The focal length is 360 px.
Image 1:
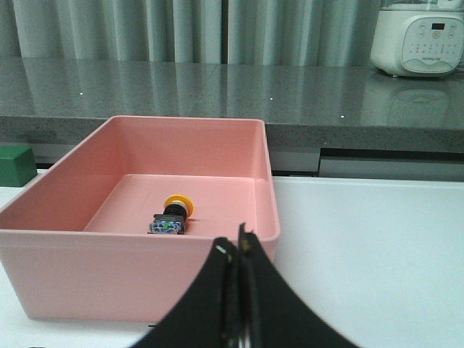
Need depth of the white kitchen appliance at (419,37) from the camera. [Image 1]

873 mm.

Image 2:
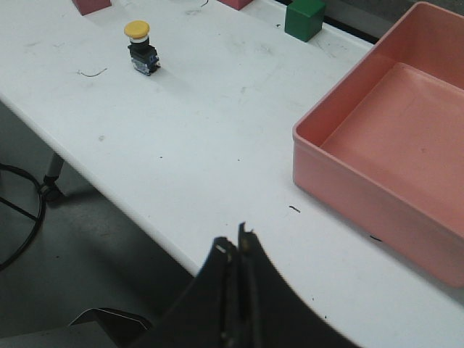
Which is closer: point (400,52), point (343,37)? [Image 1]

Point (400,52).

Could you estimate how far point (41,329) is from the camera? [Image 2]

1060 mm.

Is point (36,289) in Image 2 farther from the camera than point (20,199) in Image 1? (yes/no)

Yes.

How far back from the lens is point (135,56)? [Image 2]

564 mm.

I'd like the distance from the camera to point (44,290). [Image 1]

309 mm.

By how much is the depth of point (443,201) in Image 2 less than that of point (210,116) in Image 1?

170 mm.

